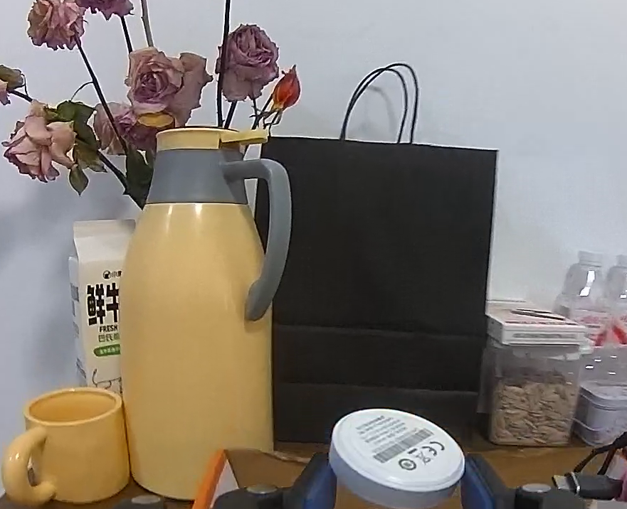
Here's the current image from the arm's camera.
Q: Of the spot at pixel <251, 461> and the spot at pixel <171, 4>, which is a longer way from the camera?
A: the spot at pixel <171, 4>
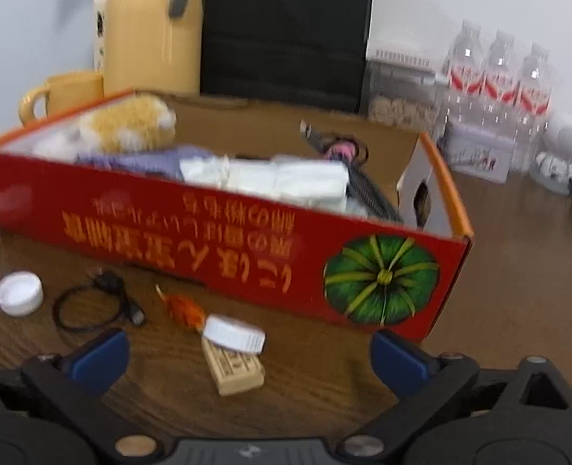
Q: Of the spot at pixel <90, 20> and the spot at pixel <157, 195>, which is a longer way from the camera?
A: the spot at pixel <90, 20>
